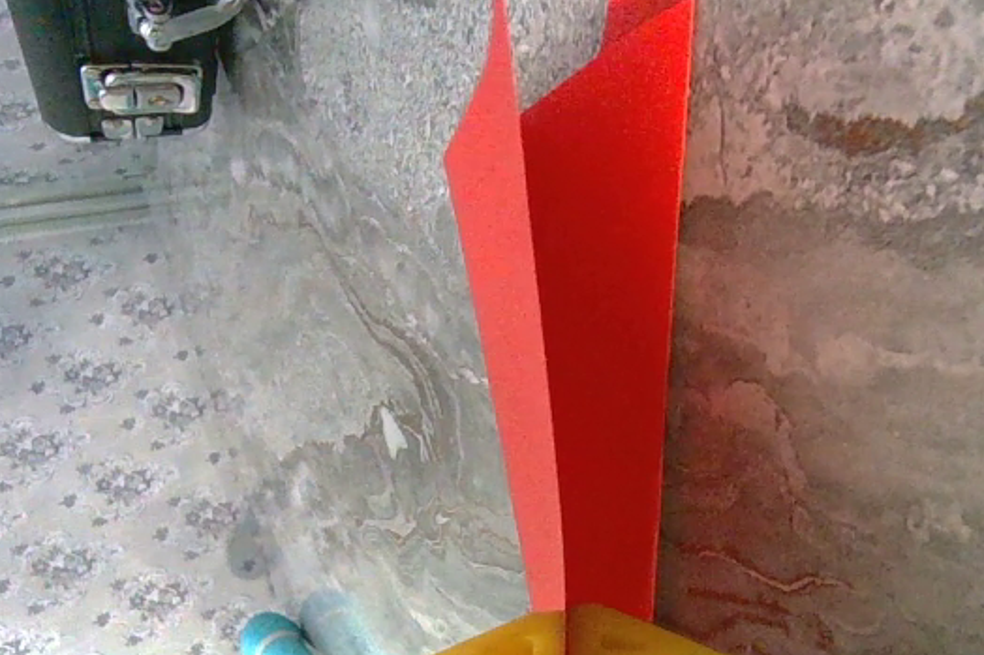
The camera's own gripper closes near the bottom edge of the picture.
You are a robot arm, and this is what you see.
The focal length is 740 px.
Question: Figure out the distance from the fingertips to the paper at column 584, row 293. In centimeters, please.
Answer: Approximately 5.2 centimeters

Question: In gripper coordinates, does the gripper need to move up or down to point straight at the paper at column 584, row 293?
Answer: Up

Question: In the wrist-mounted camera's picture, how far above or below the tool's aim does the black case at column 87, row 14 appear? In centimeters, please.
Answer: 7.6 centimeters up

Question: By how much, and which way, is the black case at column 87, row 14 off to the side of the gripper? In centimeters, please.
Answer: 15.5 centimeters to the left

